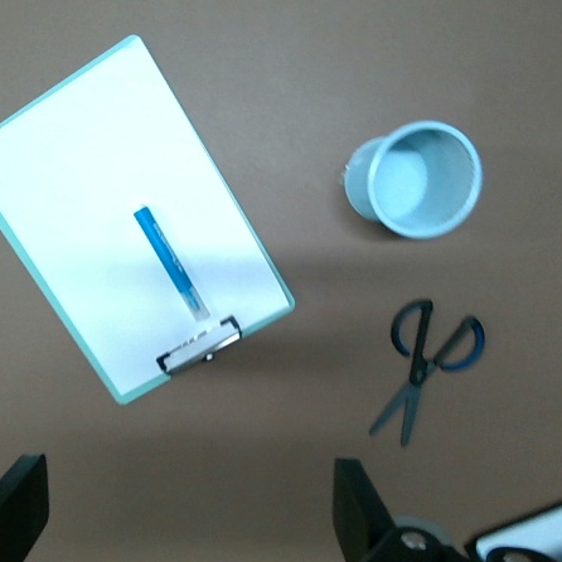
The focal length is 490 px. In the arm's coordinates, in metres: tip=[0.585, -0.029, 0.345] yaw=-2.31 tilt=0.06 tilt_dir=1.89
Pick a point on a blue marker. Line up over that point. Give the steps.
Blue marker: pixel (144, 216)
Spot straight below the gripper: (223, 294)
Error right in the picture ≈ -0.077 m
Error up in the picture ≈ 0.081 m
Picture right, in the arm's axes = (cos(yaw), sin(yaw)) = (cos(-2.31), sin(-2.31)) = (-0.674, -0.739)
Picture up, in the arm's axes = (-sin(yaw), cos(yaw)) = (0.739, -0.674)
Move = error right * picture right + error up * picture up = -0.077 * (-0.674, -0.739) + 0.081 * (0.739, -0.674) = (0.112, 0.002) m
New position = tip + move = (0.585, -0.029) + (0.112, 0.002) = (0.697, -0.027) m
Length of the move = sqrt(0.112^2 + 0.002^2) = 0.112 m
Lined up before the move (within 0.02 m)? 0.112 >= 0.02, so no
